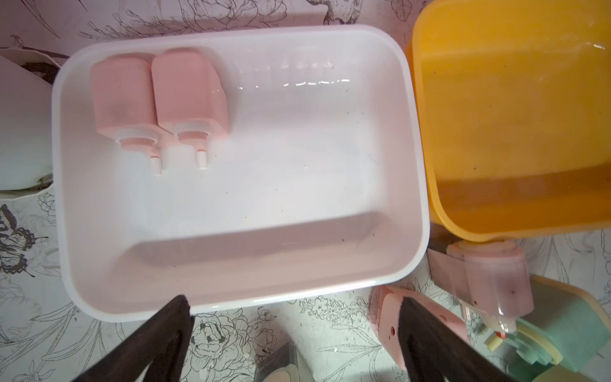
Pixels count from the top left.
the surface at (101, 86) distance from viewpoint (inches)	8
closest between the surface at (104, 183) and the surface at (138, 64)	surface at (138, 64)
further back: the surface at (96, 360) or the surface at (147, 298)	surface at (96, 360)
range to the surface at (120, 281) (inches)	9
the surface at (346, 190) depth from viewpoint (inches)	11
